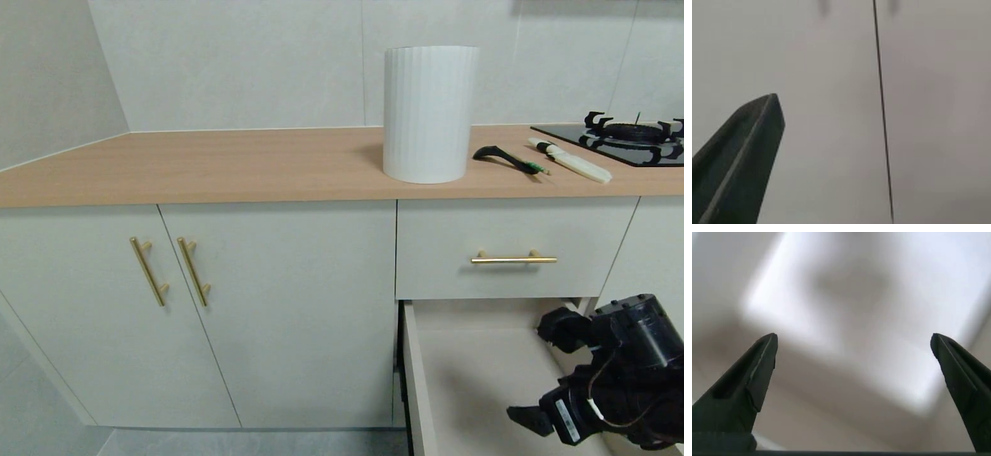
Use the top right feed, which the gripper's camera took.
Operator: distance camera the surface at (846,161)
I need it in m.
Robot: Maybe 0.644 metres.
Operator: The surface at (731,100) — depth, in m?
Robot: Somewhere near 0.597 metres.
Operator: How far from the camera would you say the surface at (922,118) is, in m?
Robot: 0.582 metres or so.
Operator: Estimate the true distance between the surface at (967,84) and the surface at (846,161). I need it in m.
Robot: Just about 0.215 metres.
